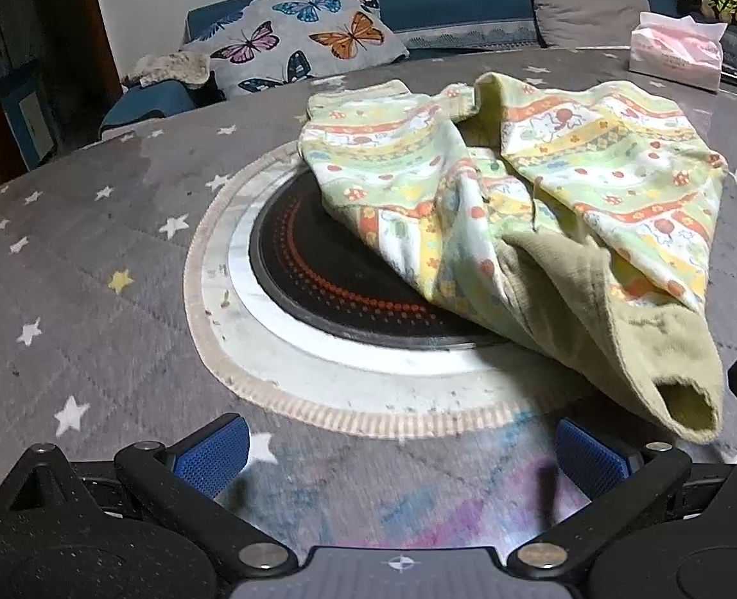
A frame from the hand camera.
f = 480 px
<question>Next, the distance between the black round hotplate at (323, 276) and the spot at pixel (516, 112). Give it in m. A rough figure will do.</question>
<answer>0.19 m</answer>
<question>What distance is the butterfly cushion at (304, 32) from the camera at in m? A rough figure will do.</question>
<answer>1.34 m</answer>
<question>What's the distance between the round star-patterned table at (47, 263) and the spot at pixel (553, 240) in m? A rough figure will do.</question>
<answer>0.36 m</answer>
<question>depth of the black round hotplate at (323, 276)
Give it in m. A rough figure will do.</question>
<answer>0.26 m</answer>
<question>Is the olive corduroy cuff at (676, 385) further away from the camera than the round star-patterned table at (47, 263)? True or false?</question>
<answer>false</answer>
